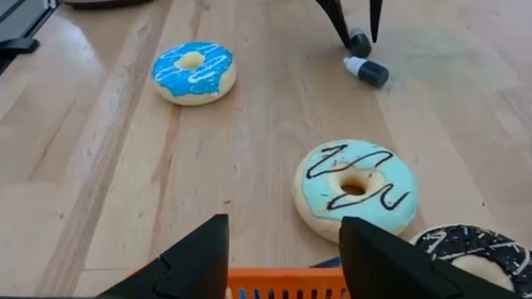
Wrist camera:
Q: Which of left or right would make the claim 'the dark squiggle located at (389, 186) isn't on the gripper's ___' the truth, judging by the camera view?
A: left
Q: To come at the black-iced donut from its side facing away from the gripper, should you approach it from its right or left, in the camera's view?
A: right
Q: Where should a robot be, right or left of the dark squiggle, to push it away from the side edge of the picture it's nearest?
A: right
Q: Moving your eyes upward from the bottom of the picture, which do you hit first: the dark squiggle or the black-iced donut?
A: the black-iced donut
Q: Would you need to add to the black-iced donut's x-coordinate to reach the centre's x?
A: no
